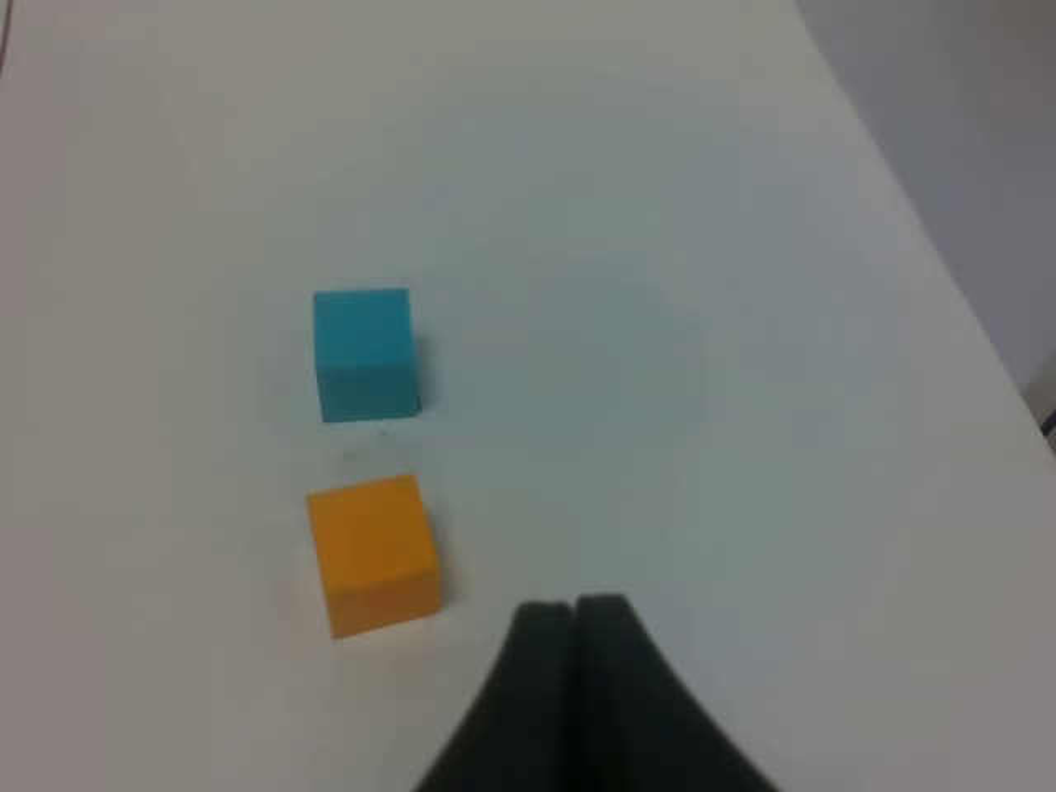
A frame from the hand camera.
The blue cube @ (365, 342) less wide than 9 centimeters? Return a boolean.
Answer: true
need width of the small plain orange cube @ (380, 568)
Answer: 4.0 centimeters
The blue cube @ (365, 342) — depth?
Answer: 41.6 centimeters
